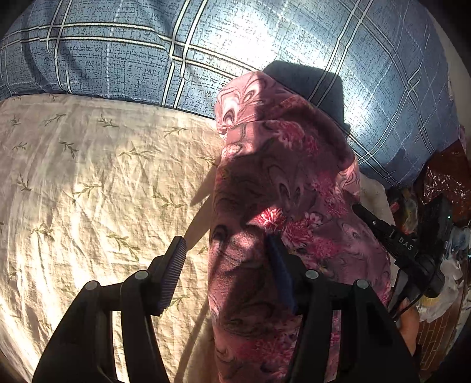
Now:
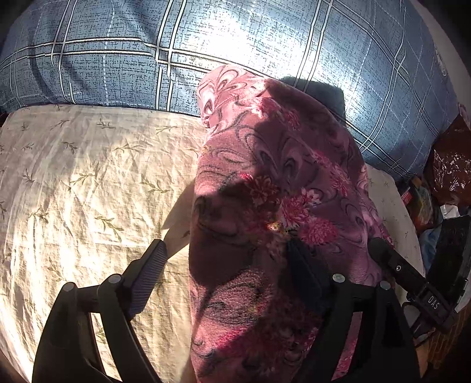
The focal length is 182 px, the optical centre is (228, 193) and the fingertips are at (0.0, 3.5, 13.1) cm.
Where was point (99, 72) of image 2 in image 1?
[101, 61]
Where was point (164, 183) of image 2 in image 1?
[178, 196]
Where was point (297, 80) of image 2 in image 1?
[313, 94]
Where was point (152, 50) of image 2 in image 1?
[166, 43]
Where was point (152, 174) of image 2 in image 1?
[164, 186]
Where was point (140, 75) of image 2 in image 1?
[148, 69]
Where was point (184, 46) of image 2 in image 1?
[202, 43]
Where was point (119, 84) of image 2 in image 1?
[124, 76]
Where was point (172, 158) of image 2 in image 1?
[183, 167]
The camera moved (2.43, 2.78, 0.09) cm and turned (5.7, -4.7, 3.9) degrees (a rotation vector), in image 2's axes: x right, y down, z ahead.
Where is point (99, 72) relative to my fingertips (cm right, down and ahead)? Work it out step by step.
Match in image 1: (101, 61)
Lens distortion: too large to triangulate
Depth ≈ 14.8 cm
Right of the camera ≈ -16.6 cm
Down from the camera ≈ -15.5 cm
From the fingertips = (right, down, depth) − fingertips = (-16.6, -15.5, 14.8) − (0.0, 3.5, 13.1) = (-16.6, -19.0, 1.7) cm
Is that point where the fingertips would close? no
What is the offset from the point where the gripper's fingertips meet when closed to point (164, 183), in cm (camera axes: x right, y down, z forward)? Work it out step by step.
Match in image 1: (178, 196)
Lens distortion: small
With the camera's turn undone = (178, 196) rotated by (-5.7, 4.7, -3.9) degrees = (194, 217)
Parallax in y = 217 − 183 = 34 px
Pixels from centre = 217 − 193 = 24 px
Depth = (focal length × move down − pixels from centre × move ahead) ÷ parallax = (182 × 2.78 − 24 × 0.09) ÷ 34 = (505.96 − 2.16) ÷ 34 = 503.8 ÷ 34 = 14.8 cm
Right of the camera ≈ -5.4 cm
Down from the camera ≈ -0.9 cm
From the fingertips = (right, down, depth) − fingertips = (-5.4, -0.9, 14.8) − (0.0, 3.5, 13.1) = (-5.4, -4.4, 1.7) cm
Is that point where the fingertips would close? no
